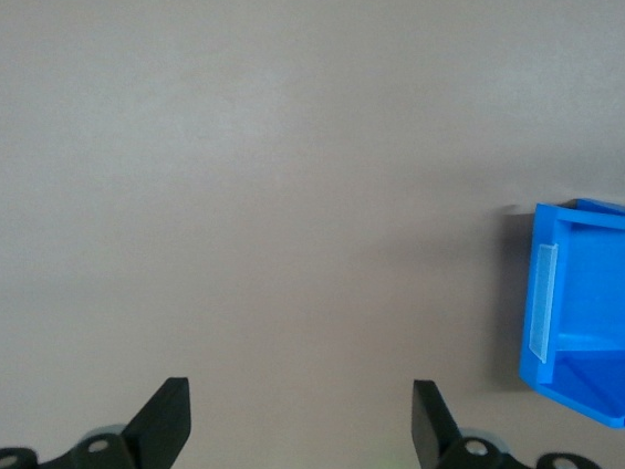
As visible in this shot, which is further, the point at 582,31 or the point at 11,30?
the point at 11,30

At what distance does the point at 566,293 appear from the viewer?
0.583 m

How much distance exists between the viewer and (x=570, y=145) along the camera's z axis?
0.536m

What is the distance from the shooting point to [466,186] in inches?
21.90

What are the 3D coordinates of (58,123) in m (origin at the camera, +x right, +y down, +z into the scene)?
(-0.335, -0.146, 0.580)

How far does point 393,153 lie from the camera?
55.8cm

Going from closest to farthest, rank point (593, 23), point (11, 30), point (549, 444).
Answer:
point (593, 23) < point (11, 30) < point (549, 444)

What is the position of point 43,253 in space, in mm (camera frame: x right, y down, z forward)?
(-381, 28, 617)

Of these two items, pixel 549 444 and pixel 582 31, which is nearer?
pixel 582 31

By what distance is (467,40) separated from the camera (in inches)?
20.66

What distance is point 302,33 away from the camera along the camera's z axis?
537 millimetres

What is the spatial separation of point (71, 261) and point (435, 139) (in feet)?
1.735

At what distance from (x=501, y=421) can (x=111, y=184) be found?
0.656 m

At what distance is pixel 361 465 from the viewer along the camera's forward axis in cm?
64.9

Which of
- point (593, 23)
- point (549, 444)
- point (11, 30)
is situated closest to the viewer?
point (593, 23)

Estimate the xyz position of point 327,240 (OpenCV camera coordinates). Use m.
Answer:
(0.021, 0.009, 0.584)

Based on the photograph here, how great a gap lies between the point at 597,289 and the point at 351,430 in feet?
1.348

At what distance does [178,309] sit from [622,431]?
680 millimetres

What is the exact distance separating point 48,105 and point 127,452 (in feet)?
1.968

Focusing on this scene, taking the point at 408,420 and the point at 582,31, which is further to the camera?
the point at 408,420

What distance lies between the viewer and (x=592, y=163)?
53.8 centimetres

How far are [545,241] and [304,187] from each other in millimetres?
312

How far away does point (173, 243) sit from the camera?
0.599 metres
